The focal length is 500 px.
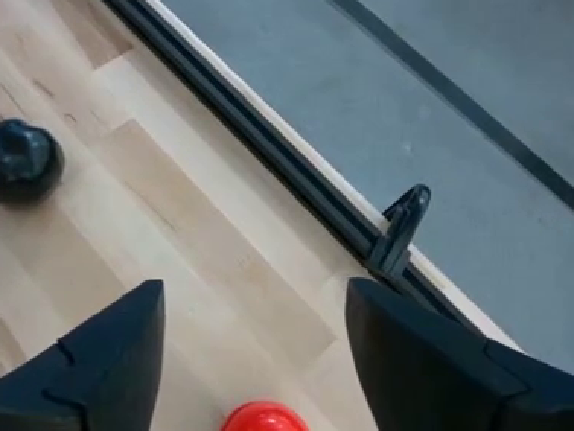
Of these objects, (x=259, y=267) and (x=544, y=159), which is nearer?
(x=259, y=267)

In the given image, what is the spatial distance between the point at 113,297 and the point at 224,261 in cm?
8.0

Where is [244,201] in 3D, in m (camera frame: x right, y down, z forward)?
(-0.033, -0.010, 0.371)

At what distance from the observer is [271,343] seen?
33.4cm

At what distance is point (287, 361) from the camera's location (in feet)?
1.088

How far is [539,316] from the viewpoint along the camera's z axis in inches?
56.78

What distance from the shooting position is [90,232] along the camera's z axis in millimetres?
331

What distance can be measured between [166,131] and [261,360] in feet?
0.607

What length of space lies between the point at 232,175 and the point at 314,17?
1.445 metres

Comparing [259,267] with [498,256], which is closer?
[259,267]

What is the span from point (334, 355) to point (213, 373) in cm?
8.3

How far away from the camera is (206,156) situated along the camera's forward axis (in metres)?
0.379

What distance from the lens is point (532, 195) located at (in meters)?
1.609

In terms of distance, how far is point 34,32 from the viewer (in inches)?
15.11

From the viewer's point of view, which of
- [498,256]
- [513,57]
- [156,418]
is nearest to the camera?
[156,418]

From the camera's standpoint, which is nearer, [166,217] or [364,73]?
[166,217]

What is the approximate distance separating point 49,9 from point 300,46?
1287 millimetres

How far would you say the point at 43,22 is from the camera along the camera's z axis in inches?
15.36

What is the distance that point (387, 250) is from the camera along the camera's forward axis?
352 millimetres

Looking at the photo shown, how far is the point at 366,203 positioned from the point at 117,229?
0.611 ft

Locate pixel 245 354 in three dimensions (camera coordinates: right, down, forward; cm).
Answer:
(-2.8, 9.1, 32.6)

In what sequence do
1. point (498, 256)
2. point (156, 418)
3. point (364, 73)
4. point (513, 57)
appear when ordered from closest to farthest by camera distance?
point (156, 418)
point (498, 256)
point (364, 73)
point (513, 57)

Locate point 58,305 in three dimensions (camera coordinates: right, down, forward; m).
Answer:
(-0.149, 0.059, 0.307)
